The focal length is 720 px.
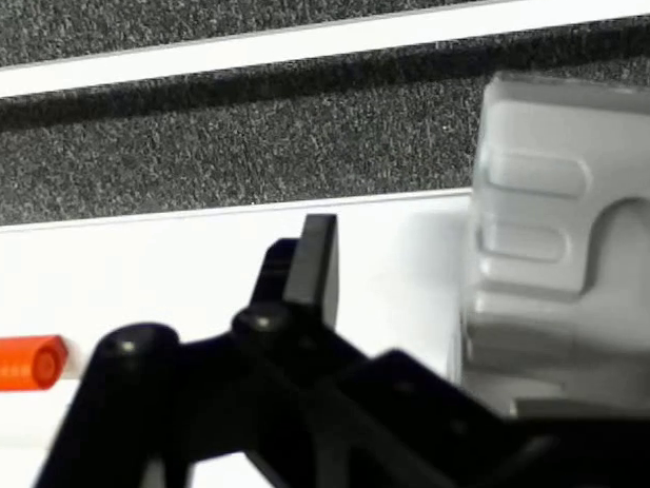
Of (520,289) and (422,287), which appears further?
(422,287)

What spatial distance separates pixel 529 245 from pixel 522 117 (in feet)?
0.084

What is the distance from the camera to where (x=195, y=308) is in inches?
9.17

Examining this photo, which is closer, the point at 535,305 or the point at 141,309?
the point at 535,305

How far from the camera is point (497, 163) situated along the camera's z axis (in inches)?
5.60

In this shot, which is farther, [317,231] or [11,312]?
[11,312]

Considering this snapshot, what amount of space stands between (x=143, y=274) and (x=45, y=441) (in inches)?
2.74

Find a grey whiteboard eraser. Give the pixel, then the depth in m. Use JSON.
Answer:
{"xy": [634, 172], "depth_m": 0.135}

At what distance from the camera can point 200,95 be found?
936mm

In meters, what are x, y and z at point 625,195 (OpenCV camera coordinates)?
(0.058, -0.009, 0.135)

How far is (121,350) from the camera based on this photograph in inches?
4.66

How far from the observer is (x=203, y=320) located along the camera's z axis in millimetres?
234

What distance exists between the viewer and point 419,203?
0.212 metres

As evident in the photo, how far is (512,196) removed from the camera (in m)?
0.141

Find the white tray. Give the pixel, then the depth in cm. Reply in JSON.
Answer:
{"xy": [223, 277], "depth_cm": 22.6}

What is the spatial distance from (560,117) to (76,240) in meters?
0.157

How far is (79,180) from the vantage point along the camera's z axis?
1.051 meters

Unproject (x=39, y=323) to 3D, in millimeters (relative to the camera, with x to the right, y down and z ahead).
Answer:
(-93, 26, 247)

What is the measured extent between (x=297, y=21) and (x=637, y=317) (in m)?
0.771
